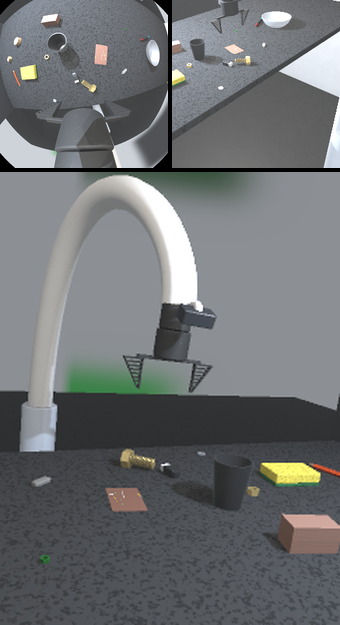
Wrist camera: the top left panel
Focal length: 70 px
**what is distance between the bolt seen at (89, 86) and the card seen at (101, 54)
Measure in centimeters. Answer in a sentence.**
A string stretched from the bolt seen at (89, 86) to the card seen at (101, 54) would measure 14.3 centimeters.

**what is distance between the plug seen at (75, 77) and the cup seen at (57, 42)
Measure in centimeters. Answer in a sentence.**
A string stretched from the plug seen at (75, 77) to the cup seen at (57, 42) would measure 16.2 centimeters.

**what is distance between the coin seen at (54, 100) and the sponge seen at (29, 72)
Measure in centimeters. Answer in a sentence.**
A string stretched from the coin seen at (54, 100) to the sponge seen at (29, 72) would measure 18.9 centimeters.

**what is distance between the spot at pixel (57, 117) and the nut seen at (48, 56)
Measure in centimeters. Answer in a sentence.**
A string stretched from the spot at pixel (57, 117) to the nut seen at (48, 56) would measure 148.3 centimeters.

